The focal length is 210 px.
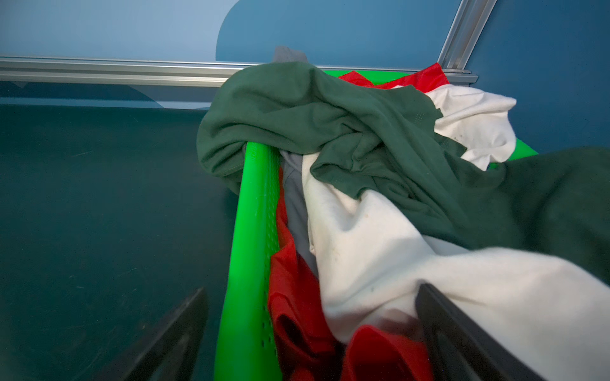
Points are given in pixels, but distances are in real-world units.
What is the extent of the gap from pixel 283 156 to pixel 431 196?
144 millimetres

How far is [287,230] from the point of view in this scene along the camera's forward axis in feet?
0.618

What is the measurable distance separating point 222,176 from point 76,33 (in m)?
0.407

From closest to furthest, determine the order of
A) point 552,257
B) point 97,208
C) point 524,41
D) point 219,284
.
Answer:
point 552,257 → point 219,284 → point 97,208 → point 524,41

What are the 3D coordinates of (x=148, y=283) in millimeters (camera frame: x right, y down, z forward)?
(-148, 90, 202)

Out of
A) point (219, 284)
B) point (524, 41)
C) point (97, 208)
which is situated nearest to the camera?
point (219, 284)

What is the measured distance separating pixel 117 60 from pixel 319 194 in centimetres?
44.1

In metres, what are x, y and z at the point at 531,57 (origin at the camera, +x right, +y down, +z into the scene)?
(0.367, -0.189, 0.345)

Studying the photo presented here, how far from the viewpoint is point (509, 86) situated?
377 mm

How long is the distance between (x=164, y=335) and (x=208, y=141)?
16.7 centimetres

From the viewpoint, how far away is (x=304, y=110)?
19.9 cm

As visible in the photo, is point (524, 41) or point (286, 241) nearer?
point (286, 241)

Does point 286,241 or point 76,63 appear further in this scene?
point 76,63

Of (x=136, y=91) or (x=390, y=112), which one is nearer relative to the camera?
(x=390, y=112)

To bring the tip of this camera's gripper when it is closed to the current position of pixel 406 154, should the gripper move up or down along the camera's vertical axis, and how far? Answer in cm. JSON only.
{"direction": "up", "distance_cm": 7.4}

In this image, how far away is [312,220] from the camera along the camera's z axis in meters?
0.162

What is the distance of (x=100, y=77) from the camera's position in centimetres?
36.0

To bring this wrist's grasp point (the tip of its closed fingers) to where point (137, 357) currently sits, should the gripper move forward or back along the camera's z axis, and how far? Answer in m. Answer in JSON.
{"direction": "back", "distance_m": 0.035}

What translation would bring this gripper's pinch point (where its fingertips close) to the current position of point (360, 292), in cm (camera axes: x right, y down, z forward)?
(3.1, 0.4, 2.0)

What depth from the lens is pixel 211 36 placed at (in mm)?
382

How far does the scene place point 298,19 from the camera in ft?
1.250

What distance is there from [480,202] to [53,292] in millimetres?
416

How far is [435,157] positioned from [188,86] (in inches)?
16.79

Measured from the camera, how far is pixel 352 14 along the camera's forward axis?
39.0 cm

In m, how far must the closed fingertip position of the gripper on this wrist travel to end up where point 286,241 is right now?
0.086

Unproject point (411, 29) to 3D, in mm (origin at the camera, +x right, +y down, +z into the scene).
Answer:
(211, -283, 422)

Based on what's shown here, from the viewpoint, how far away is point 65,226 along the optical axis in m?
0.238
